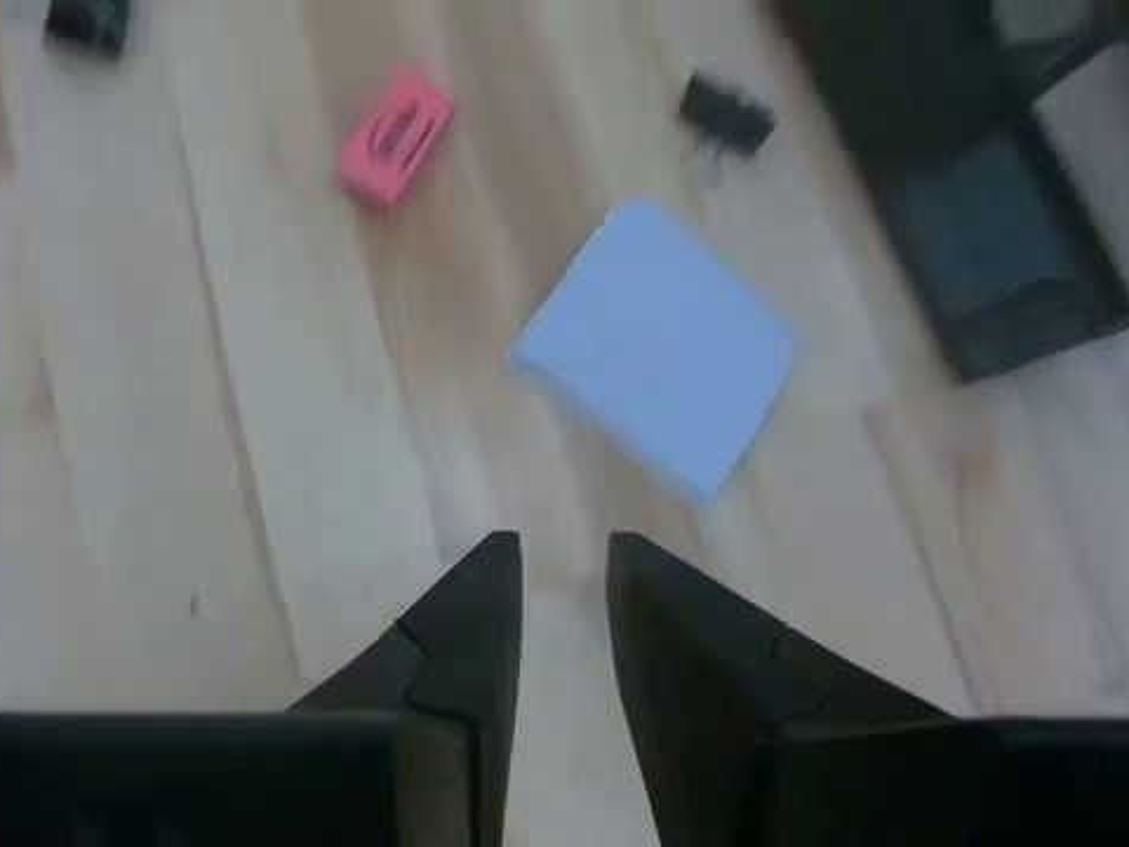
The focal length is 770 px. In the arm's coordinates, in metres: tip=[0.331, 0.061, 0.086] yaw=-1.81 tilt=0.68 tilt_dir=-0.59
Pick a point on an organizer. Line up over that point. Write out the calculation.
Organizer: pixel (1024, 175)
Where the gripper would land: (427, 594)
Error right in the picture: about 0.248 m
Error up in the picture: about 0.177 m
Picture right, in the arm's axes = (cos(yaw), sin(yaw)) = (cos(-1.81), sin(-1.81)) = (-0.237, -0.972)
Picture up, in the arm's axes = (-sin(yaw), cos(yaw)) = (0.972, -0.237)
Move = error right * picture right + error up * picture up = 0.248 * (-0.237, -0.972) + 0.177 * (0.972, -0.237) = (0.113, -0.283) m
New position = tip + move = (0.331, 0.061) + (0.113, -0.283) = (0.444, -0.222) m
Distance to move = sqrt(0.113^2 + (-0.283)^2) = 0.305 m
Lined up before moving (within 0.02 m)? 0.305 >= 0.02, so no
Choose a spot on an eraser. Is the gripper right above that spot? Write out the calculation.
Eraser: pixel (393, 135)
Where the gripper would land: (427, 594)
Error right in the picture: about -0.016 m
Error up in the picture: about 0.137 m
Picture right, in the arm's axes = (cos(yaw), sin(yaw)) = (cos(-1.81), sin(-1.81)) = (-0.237, -0.972)
Picture up, in the arm's axes = (-sin(yaw), cos(yaw)) = (0.972, -0.237)
Move = error right * picture right + error up * picture up = -0.016 * (-0.237, -0.972) + 0.137 * (0.972, -0.237) = (0.137, -0.017) m
New position = tip + move = (0.331, 0.061) + (0.137, -0.017) = (0.468, 0.044) m
Distance to move = sqrt(0.137^2 + (-0.017)^2) = 0.138 m
Lined up (within 0.02 m)? 0.138 >= 0.02, so no
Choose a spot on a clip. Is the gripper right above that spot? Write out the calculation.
Clip: pixel (723, 107)
Where the gripper would land: (427, 594)
Error right in the picture: about 0.099 m
Error up in the picture: about 0.169 m
Picture right, in the arm's axes = (cos(yaw), sin(yaw)) = (cos(-1.81), sin(-1.81)) = (-0.237, -0.972)
Picture up, in the arm's axes = (-sin(yaw), cos(yaw)) = (0.972, -0.237)
Move = error right * picture right + error up * picture up = 0.099 * (-0.237, -0.972) + 0.169 * (0.972, -0.237) = (0.141, -0.136) m
New position = tip + move = (0.331, 0.061) + (0.141, -0.136) = (0.472, -0.075) m
Distance to move = sqrt(0.141^2 + (-0.136)^2) = 0.196 m
Lined up (within 0.02 m)? 0.196 >= 0.02, so no
